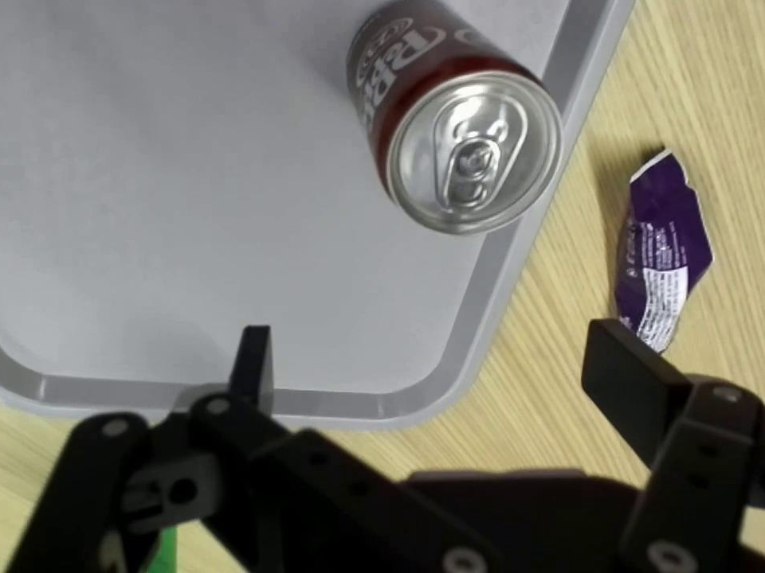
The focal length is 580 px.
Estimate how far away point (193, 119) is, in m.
0.27
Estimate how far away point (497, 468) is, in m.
0.44
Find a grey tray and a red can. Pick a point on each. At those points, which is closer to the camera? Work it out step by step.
Grey tray: pixel (145, 205), depth ≈ 29.4 cm
Red can: pixel (457, 110), depth ≈ 16.7 cm
Depths: 16.7 < 29.4
Answer: red can
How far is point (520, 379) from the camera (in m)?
0.39
